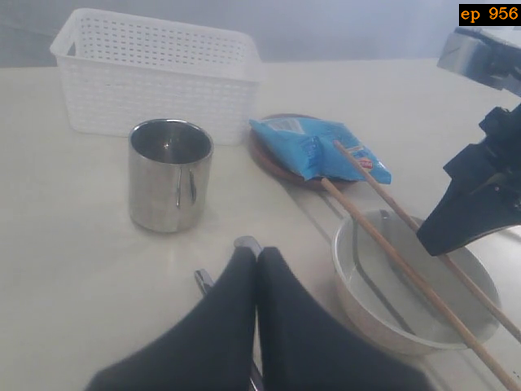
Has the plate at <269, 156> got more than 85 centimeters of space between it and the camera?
No.

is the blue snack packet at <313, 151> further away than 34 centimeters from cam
Yes.

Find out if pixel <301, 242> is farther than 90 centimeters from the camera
No.

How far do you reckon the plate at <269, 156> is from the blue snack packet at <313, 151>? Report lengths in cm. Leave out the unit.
6.0

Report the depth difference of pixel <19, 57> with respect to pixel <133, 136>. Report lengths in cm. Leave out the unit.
30.8

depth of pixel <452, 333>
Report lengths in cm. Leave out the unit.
31.0

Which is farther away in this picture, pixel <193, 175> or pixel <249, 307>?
pixel <193, 175>

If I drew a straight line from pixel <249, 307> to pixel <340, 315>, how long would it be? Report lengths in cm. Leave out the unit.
26.6

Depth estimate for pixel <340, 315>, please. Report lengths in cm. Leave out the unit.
32.5

